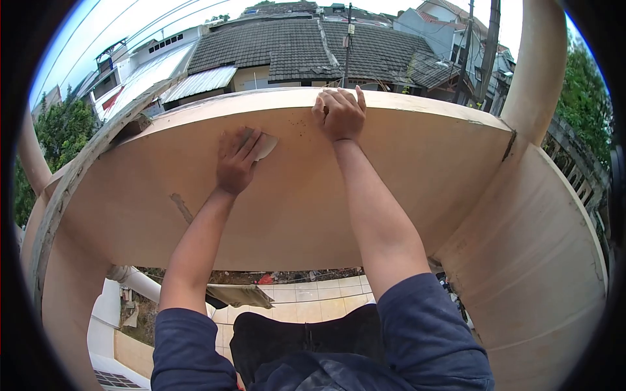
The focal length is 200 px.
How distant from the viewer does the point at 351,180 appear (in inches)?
14.17

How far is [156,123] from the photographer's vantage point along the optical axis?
15.83 inches

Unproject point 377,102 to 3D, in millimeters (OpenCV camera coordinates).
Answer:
(141, -224, 431)

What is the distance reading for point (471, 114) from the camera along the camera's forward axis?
0.488 meters

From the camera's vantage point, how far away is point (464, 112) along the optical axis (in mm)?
479

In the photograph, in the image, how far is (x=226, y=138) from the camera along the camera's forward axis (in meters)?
0.413

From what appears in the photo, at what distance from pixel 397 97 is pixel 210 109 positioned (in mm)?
499

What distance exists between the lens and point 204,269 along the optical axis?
30.8 cm

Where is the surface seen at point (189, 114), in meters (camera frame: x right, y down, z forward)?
(-0.343, -0.214, 0.412)

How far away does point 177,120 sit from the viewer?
392 mm

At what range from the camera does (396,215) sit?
0.922 feet

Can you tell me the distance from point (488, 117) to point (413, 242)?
67.4 centimetres

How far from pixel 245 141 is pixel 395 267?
390 mm

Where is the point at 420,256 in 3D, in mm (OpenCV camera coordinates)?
(141, 84, 243)

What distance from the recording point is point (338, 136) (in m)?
0.414
